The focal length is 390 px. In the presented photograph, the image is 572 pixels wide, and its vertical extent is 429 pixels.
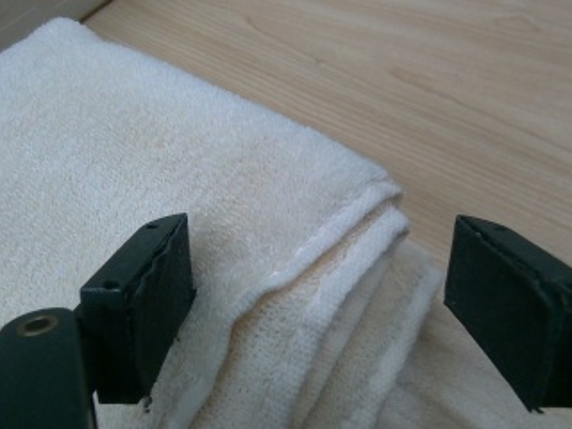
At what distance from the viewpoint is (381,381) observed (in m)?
0.09

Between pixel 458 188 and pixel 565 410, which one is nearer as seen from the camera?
pixel 565 410

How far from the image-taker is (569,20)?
0.18m

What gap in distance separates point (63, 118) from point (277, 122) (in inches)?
2.50

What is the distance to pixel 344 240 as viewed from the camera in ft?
0.29

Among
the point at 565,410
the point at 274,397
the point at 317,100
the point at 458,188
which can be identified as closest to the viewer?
the point at 274,397

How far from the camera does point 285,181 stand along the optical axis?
9.4 centimetres

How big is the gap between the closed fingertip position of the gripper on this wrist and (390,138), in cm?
7.3

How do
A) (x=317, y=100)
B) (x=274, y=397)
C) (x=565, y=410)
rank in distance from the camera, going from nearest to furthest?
(x=274, y=397)
(x=565, y=410)
(x=317, y=100)

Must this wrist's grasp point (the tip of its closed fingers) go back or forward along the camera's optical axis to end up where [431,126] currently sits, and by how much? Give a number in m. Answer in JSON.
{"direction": "forward", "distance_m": 0.050}

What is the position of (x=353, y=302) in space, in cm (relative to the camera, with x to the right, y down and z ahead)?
(1.6, 2.1, 9.2)

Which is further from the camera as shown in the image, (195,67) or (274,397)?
(195,67)

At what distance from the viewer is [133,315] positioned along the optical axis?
2.40 inches

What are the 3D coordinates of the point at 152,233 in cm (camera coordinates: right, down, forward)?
(-2.6, 0.4, 7.6)

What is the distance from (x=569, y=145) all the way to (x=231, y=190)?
0.447 feet

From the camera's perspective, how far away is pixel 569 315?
6.3 cm

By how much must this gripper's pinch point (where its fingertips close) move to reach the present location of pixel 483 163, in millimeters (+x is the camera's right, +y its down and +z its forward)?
(68, -28, 38)

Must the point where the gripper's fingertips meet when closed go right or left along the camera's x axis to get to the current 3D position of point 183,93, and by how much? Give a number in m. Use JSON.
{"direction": "left", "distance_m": 0.038}

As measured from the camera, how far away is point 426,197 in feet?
0.48

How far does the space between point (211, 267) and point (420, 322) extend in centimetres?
5.5

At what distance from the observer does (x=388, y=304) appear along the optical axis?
10.3 cm

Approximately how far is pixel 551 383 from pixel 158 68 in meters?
0.12

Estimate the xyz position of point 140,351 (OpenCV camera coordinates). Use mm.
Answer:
(-24, 22, 63)

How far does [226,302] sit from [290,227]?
23 millimetres

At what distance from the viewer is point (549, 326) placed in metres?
0.07

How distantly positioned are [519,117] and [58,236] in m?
0.17

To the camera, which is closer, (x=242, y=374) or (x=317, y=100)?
(x=242, y=374)
